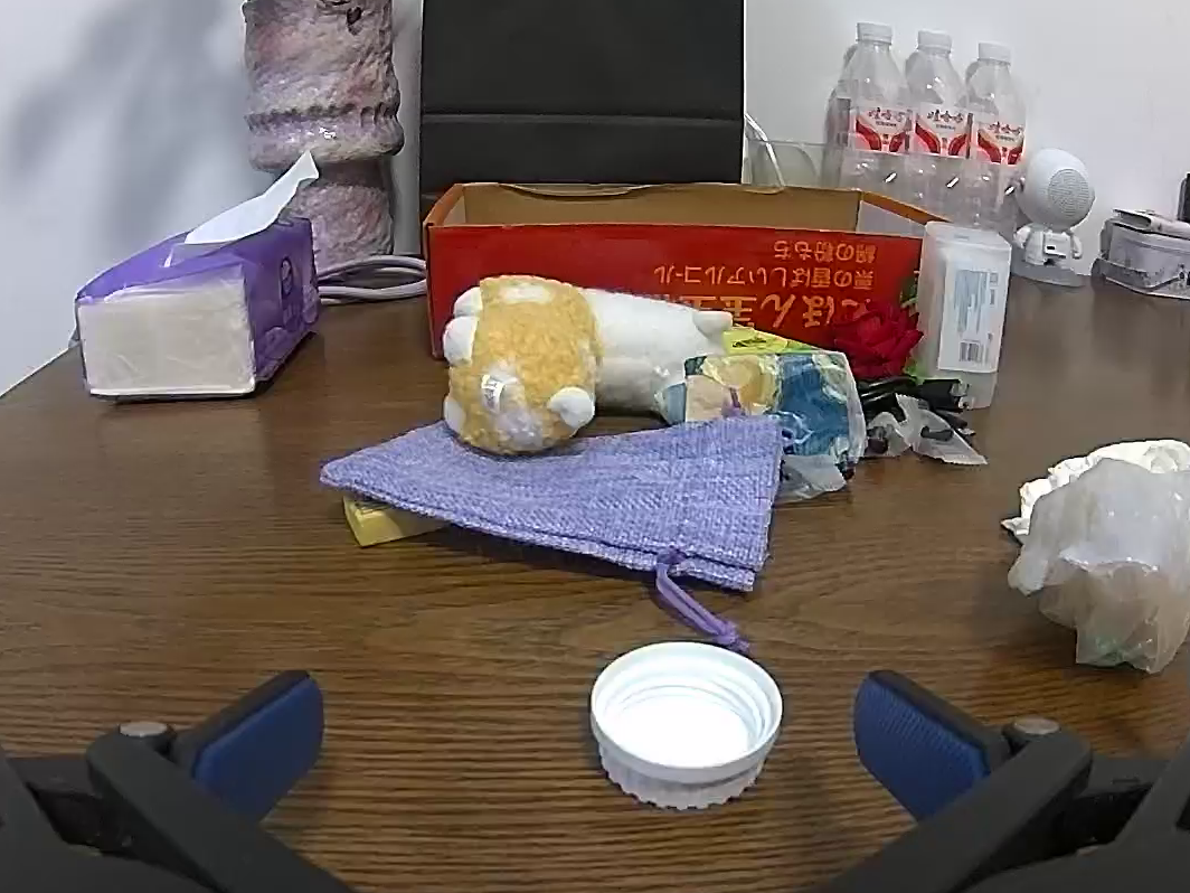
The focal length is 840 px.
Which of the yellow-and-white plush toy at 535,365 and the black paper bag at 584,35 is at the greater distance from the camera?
The black paper bag.
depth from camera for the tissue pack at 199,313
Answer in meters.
~0.365m.
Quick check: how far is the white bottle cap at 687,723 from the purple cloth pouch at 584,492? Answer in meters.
~0.113m.
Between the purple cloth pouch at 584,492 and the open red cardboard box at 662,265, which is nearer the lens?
The purple cloth pouch.
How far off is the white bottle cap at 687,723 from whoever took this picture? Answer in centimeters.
~17.1cm.
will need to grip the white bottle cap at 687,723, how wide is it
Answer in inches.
~1.6in.
